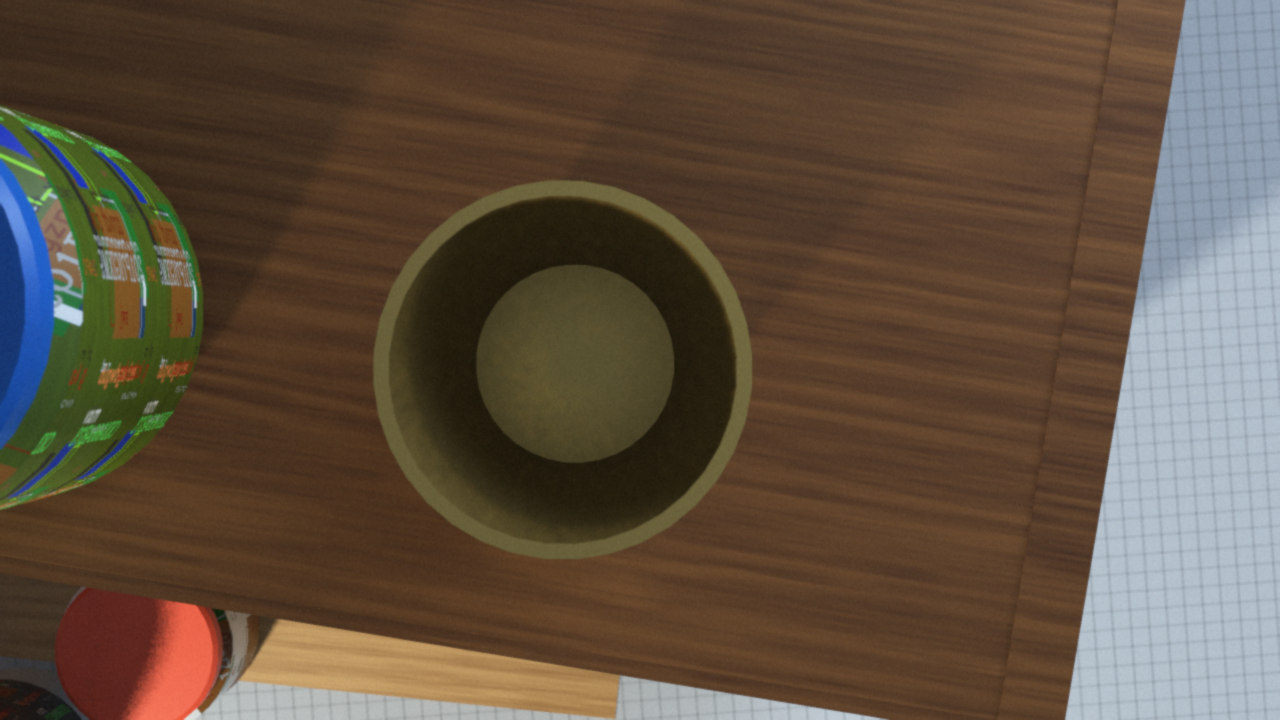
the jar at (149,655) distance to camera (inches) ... 41.4
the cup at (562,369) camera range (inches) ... 23.1
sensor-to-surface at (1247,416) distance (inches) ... 45.3
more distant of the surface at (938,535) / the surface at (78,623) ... surface at (78,623)
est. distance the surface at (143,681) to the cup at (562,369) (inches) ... 20.4
